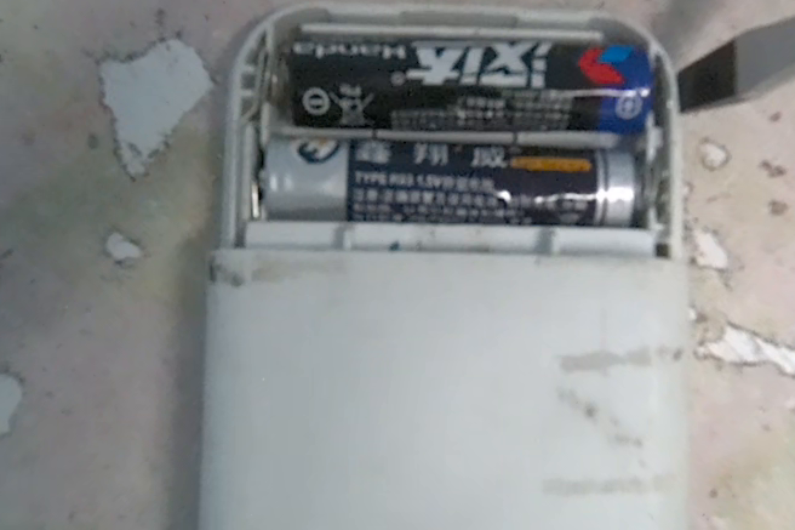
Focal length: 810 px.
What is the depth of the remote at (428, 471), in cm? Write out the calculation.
Physical span ~ 5.2 cm
Edge pixels: (200, 471), (686, 473)
Apparent span = sqrt((686 - 200)**2 + (473 - 471)**2) = 486 px
Distance from the camera = focal length * physical span / apparent span = 810 * 5.2 / 486 = 8.7 cm
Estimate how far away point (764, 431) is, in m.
0.103
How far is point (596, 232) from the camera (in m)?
0.092
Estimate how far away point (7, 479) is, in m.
0.103
